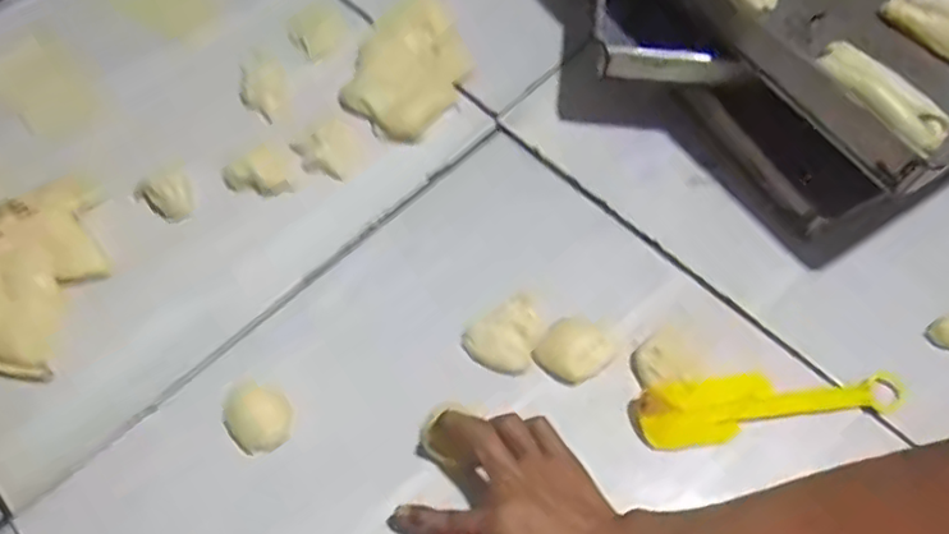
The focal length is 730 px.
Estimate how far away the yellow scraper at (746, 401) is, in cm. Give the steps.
Opposite edges: (631, 420), (900, 381)
True span ≈ 19.5 cm
Apparent span = √((900 - 631)² + (420 - 381)²) = 272 px
Depth = focal length · true span / apparent span = 730 · 19.5 / 272 = 52.3 cm
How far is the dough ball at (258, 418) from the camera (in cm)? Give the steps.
Opposite edges: (252, 381), (252, 455)
True span ≈ 5.6 cm
Apparent span = 455 - 381 = 74 px
Depth = focal length · true span / apparent span = 730 · 5.6 / 74 = 55.2 cm
